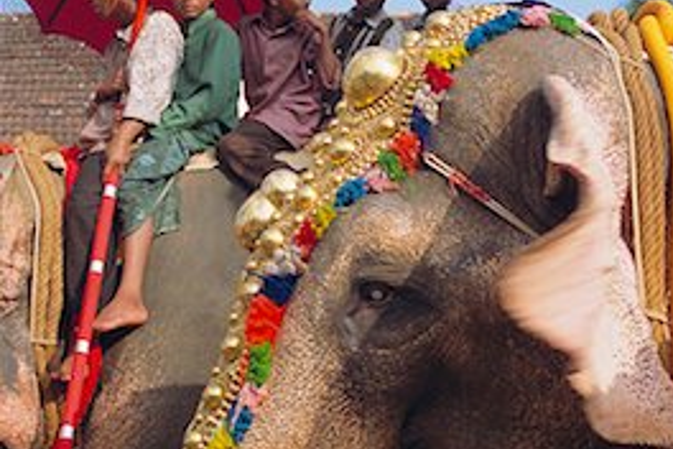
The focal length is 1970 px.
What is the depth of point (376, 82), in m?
4.184
